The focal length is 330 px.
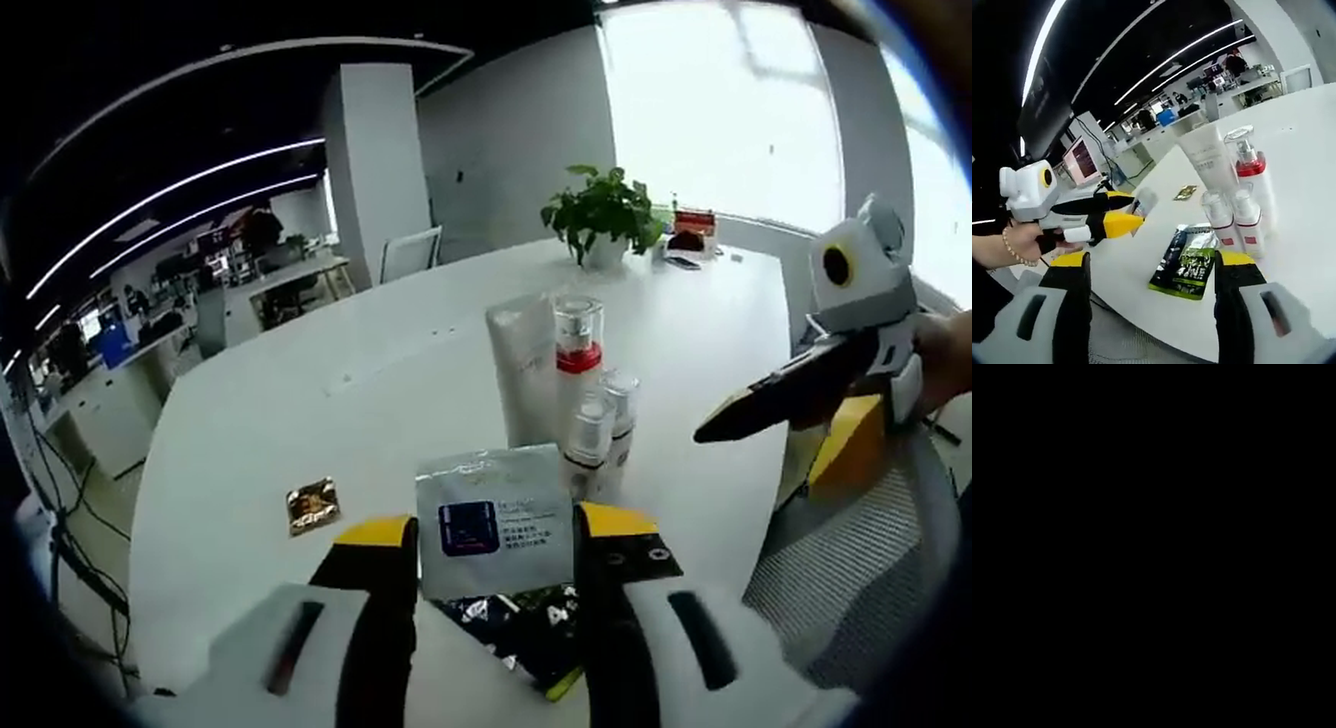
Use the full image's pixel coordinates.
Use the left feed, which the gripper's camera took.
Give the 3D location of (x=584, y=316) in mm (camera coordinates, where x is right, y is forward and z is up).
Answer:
(74, 233, 36)

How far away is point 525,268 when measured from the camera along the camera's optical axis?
1036mm

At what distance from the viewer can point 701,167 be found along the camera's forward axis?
1.582 m

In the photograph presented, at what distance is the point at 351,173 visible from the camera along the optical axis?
223.8cm

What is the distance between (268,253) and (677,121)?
158.49 inches

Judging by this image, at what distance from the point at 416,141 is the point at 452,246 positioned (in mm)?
1383

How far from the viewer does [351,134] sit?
2.079 m

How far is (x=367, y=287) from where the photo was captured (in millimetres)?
2796

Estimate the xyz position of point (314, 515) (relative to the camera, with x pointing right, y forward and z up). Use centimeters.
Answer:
(-18.1, 28.0, -16.0)

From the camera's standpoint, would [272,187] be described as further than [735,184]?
Yes

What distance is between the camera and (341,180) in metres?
2.399

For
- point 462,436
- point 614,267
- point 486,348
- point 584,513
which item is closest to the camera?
point 584,513

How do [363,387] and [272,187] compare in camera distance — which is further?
[272,187]

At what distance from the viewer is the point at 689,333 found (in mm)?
518

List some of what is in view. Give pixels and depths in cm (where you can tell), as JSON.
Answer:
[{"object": "white table", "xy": [380, 394], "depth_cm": 47.4}, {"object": "white tube", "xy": [521, 364], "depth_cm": 20.4}, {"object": "small gold sachet", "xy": [312, 504], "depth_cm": 29.3}, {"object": "silver sachet", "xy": [496, 515], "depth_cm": 11.5}, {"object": "potted plant", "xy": [606, 211], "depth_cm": 82.1}, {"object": "mesh chair", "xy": [864, 562]}]

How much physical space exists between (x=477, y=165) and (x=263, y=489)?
133.23 inches

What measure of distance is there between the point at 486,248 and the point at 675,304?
9.559 ft

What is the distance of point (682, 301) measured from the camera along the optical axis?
66.1cm
